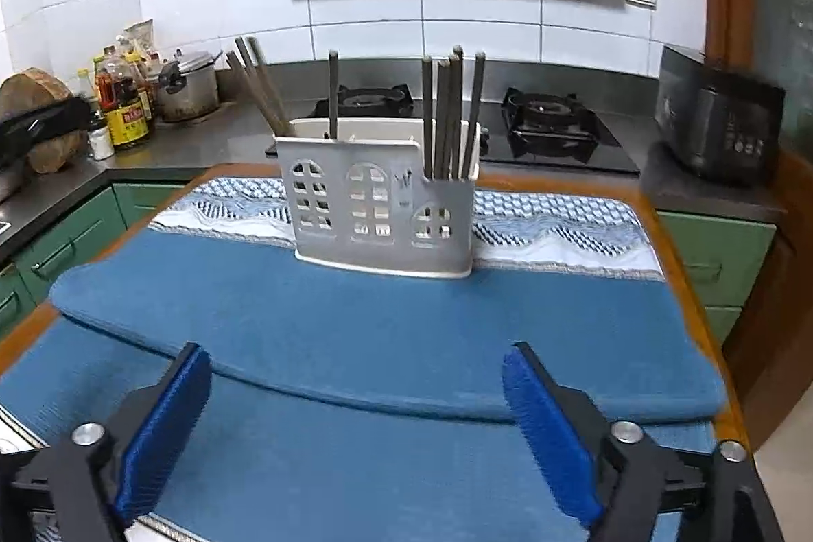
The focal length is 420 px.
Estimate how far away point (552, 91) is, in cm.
101.6
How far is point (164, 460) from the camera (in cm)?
7.8
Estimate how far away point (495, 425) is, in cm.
27.4
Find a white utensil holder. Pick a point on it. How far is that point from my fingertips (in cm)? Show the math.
Where the fingertips would meet: at (356, 352), depth ≈ 12.9 cm
White utensil holder: at (363, 206), depth ≈ 40.1 cm
Forward = object depth − fingertip depth = 40.1 − 12.9 = 27.2 cm
Right of the fingertips ≈ 0.9 cm
Down from the fingertips ≈ -6.4 cm
Straight-line distance = √(forward² + right² + down²) = √(27.2² + 0.9² + (-6.4)²) = 28.0 cm
